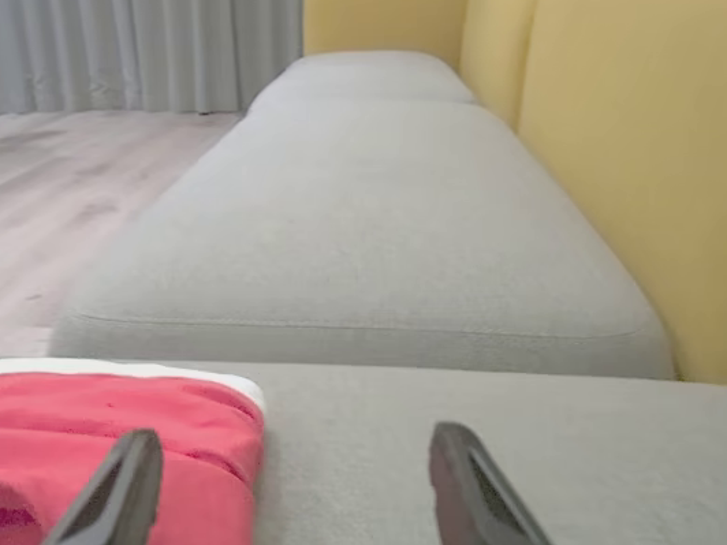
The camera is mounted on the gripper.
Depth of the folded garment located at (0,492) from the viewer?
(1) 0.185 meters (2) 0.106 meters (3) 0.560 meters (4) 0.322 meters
1
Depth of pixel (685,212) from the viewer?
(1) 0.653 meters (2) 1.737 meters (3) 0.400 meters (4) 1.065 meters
1
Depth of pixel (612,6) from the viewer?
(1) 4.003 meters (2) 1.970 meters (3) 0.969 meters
3
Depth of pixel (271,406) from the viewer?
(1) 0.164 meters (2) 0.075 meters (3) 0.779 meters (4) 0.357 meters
4
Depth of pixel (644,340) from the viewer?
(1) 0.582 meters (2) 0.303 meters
1
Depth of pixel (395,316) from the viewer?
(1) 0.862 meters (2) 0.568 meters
2
